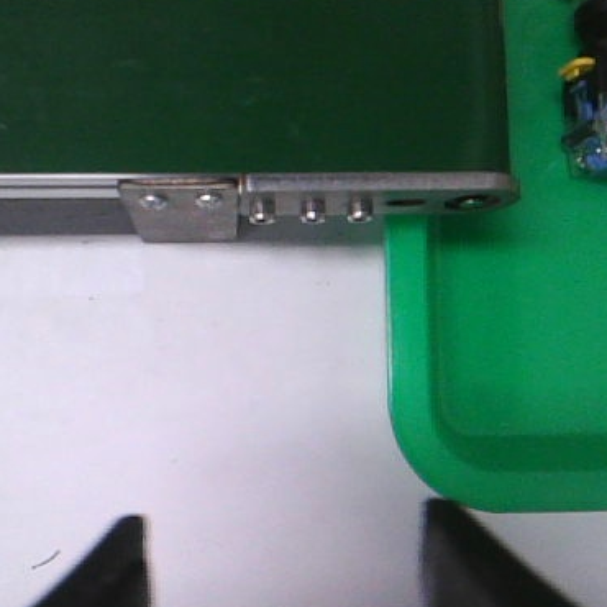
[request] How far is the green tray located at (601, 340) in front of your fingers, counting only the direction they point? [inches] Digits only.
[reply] 7.3
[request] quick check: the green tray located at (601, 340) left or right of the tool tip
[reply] right
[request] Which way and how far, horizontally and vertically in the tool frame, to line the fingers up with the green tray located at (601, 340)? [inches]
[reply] right 4.7 and down 1.2
